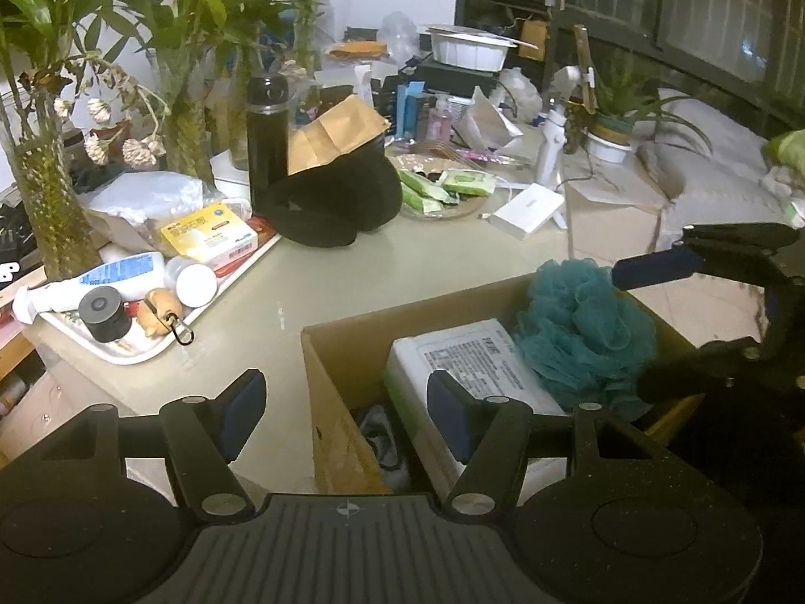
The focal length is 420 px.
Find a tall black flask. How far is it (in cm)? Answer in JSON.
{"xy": [267, 137], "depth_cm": 56.8}
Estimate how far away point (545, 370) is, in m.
0.229
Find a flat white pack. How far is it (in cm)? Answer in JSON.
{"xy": [470, 358], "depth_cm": 24.9}
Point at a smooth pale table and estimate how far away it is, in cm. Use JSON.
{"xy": [260, 313], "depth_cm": 49.8}
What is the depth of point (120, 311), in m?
0.425
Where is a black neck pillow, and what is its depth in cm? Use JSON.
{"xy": [346, 199], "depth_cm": 60.6}
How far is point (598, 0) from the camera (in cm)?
155.1
